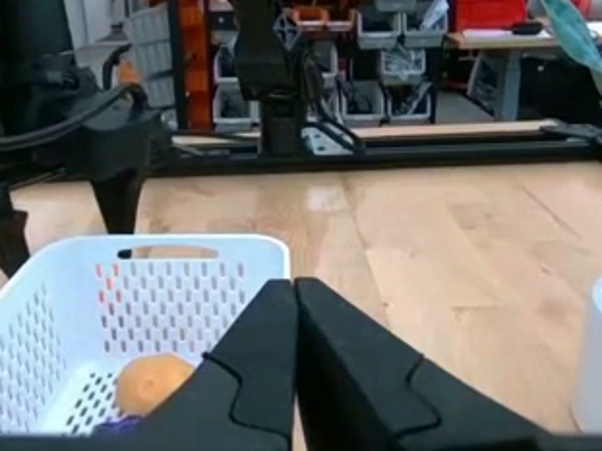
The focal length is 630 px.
[INFO] lens-to-point (473, 0) distance: 211.5 cm
[INFO] depth at point (148, 208): 62.5 cm
[INFO] point (364, 244) camera range: 54.6 cm
[INFO] dist point (426, 115) to point (53, 97): 190.3 cm
[INFO] distance from camera to point (405, 237): 56.4 cm
[INFO] point (306, 405) distance to camera: 9.0 cm
